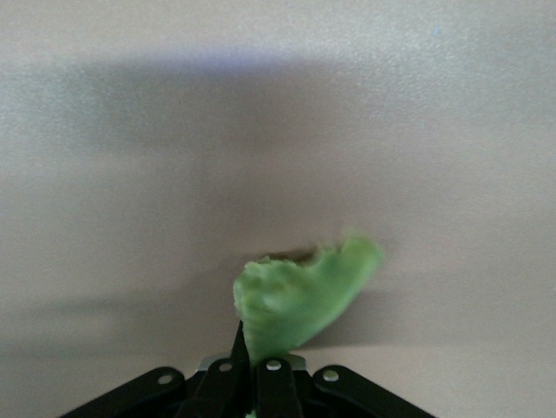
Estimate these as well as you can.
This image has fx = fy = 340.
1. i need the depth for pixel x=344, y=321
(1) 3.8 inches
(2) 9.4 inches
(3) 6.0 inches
(3) 6.0 inches
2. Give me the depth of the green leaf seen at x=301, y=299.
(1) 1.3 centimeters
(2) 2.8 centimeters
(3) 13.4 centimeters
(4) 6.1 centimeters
(3) 13.4 centimeters
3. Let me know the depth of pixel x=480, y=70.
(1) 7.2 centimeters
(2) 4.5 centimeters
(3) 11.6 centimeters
(3) 11.6 centimeters
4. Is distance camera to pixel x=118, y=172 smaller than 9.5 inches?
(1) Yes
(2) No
(1) Yes
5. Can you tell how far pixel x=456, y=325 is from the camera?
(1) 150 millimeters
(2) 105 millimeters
(1) 150 millimeters
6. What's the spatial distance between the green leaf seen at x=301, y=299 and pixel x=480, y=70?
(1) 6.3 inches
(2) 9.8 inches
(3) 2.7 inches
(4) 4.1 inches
(4) 4.1 inches
